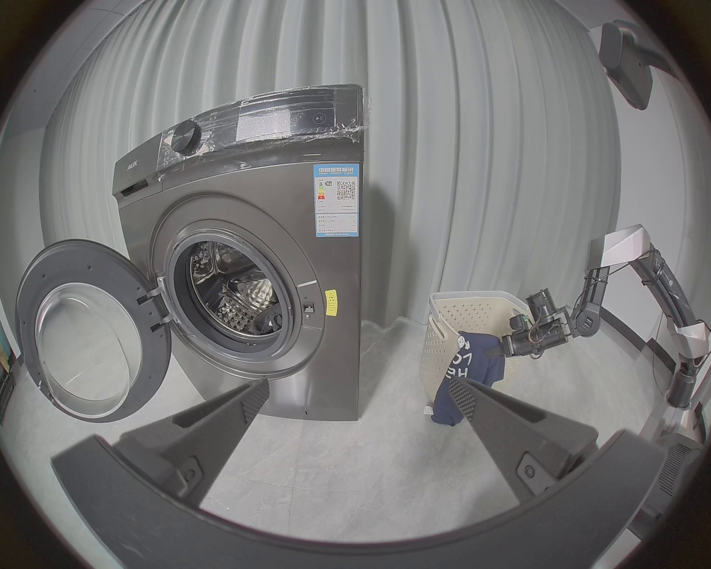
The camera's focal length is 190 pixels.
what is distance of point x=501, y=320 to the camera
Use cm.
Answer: Its depth is about 66.9cm.
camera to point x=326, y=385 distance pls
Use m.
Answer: Depth: 0.453m.
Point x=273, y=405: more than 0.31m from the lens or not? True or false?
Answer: true
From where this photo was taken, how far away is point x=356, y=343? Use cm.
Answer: Depth: 38.9cm.
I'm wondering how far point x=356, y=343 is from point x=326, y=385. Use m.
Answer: Looks like 0.169m.
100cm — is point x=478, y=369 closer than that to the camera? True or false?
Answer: true
